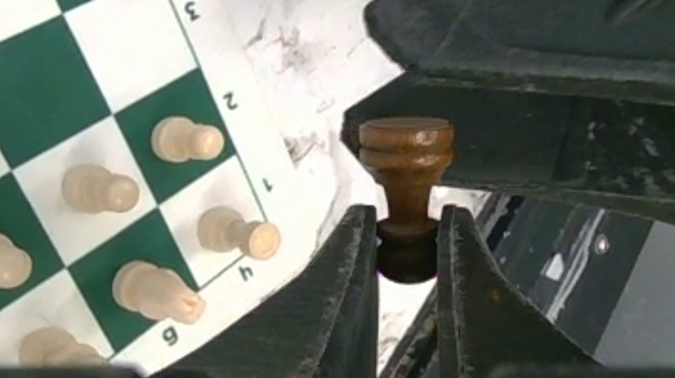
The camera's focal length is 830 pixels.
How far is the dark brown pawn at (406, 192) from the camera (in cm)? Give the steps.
Actual size ≈ 2.8 cm
Opposite edges: (406, 118), (406, 282)
Apparent size = 282 − 118 = 164 px
Depth = focal length × actual size ÷ apparent size = 830 × 2.8 ÷ 164 = 14.2 cm
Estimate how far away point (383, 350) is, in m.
0.379
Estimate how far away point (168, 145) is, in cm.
28.8
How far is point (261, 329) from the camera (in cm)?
8.9
